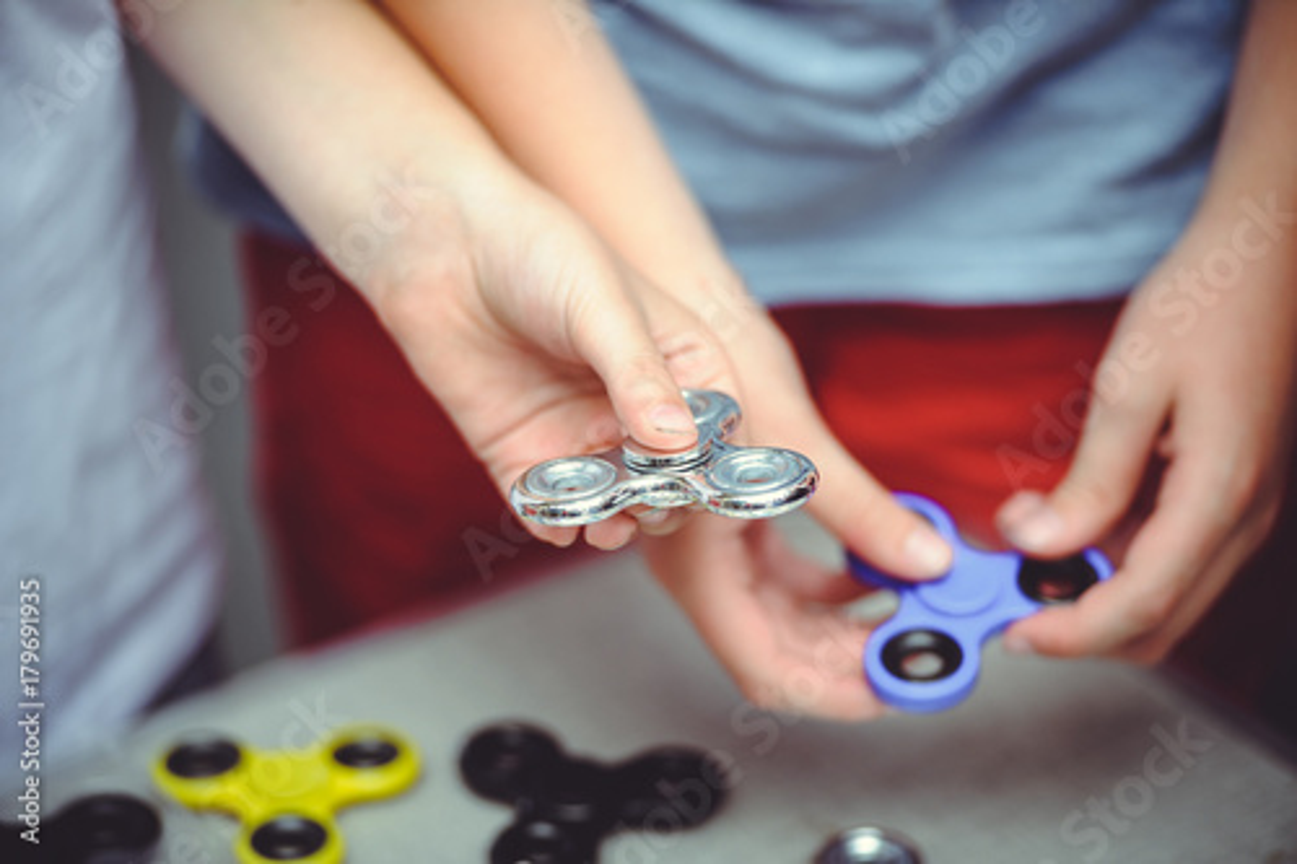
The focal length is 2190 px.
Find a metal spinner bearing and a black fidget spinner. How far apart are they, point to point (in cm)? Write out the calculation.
Metal spinner bearing: pixel (670, 476), depth ≈ 53.0 cm
Black fidget spinner: pixel (584, 792), depth ≈ 59.6 cm
Gap across the image ≈ 9.0 cm
Depth gap = 59.6 - 53.0 = 6.6 cm
Distance = √(gap across the image² + depth gap²) = √(9.0² + 6.6²) = 11.2 cm
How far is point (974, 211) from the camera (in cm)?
68.8
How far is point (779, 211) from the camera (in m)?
0.69
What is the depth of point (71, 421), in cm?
64.4
